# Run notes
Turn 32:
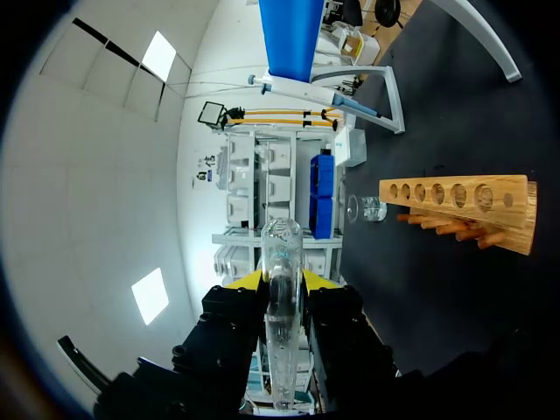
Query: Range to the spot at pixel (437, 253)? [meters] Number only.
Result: 0.20
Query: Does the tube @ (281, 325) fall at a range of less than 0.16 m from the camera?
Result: Yes.
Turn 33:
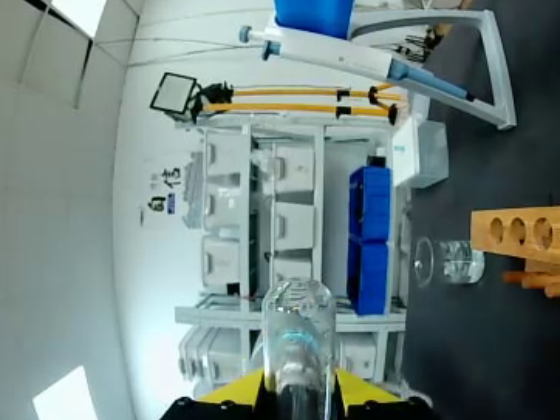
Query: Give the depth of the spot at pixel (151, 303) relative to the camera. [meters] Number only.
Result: 2.47
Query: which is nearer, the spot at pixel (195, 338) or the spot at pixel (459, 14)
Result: spot at pixel (459, 14)
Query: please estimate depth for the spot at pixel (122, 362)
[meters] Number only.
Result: 2.49
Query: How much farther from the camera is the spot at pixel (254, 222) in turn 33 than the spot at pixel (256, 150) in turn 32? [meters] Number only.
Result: 0.48
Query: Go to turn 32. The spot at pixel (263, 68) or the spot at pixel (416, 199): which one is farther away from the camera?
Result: spot at pixel (263, 68)
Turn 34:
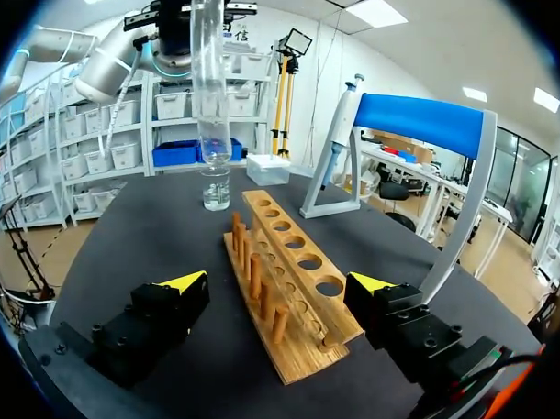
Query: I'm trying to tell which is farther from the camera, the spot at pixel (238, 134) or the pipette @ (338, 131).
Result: spot at pixel (238, 134)
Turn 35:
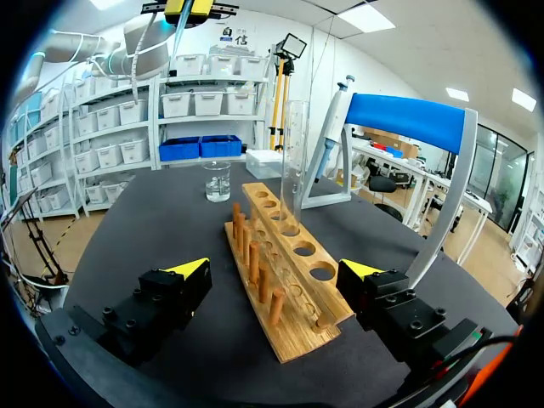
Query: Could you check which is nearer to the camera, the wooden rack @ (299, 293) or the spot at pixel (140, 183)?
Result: wooden rack @ (299, 293)
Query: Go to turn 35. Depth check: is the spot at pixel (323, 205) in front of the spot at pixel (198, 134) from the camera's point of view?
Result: Yes.
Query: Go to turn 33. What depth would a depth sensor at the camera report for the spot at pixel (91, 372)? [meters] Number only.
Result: 2.03
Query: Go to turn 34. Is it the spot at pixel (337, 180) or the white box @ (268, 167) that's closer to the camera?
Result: white box @ (268, 167)
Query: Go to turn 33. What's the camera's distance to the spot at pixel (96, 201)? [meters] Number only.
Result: 2.31
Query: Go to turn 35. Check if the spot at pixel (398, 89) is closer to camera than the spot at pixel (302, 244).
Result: No.
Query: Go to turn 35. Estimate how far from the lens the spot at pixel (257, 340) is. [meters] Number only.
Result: 0.14
